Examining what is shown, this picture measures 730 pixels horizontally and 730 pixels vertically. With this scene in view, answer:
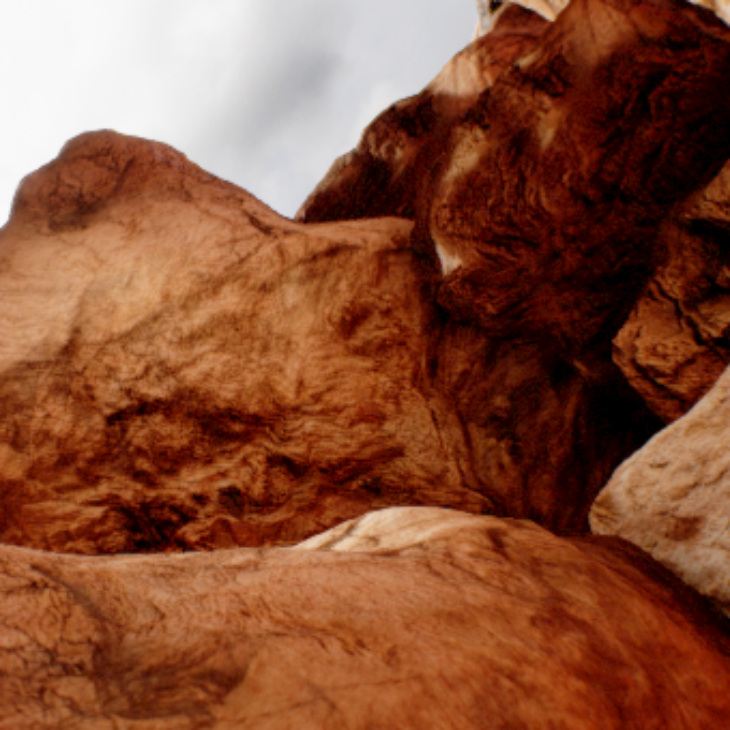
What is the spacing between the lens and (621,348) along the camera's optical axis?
56.4 feet

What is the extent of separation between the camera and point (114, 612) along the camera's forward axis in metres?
5.56

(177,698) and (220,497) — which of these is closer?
(177,698)

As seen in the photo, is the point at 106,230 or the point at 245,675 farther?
the point at 106,230

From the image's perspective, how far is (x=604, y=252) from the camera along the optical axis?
19.1 meters

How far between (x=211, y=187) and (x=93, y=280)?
25.1ft

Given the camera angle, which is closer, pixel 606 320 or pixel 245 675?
pixel 245 675

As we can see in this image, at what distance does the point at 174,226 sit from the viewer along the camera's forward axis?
69.2 ft

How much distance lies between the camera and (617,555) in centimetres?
943

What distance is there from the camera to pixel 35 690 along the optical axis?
4.53 m

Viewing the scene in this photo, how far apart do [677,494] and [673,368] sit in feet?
22.1

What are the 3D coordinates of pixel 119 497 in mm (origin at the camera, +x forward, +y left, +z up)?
(18658, 7077, -3800)

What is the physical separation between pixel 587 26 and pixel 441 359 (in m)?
8.69

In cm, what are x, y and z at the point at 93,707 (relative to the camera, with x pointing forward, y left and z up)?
(438, 189, -238)

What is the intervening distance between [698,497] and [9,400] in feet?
52.9

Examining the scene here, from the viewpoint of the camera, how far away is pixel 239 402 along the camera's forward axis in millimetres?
17886

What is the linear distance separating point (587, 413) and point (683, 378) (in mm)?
4726

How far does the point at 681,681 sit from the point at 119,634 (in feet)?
15.9

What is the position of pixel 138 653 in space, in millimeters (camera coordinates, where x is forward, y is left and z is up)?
(4982, 1766, -2249)

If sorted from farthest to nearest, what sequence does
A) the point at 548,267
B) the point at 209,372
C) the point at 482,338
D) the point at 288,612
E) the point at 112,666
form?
the point at 482,338, the point at 548,267, the point at 209,372, the point at 288,612, the point at 112,666

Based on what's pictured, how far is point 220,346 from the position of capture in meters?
18.0

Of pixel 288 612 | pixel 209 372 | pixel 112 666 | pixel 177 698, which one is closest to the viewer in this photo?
pixel 177 698

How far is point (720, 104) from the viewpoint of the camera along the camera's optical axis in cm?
1791
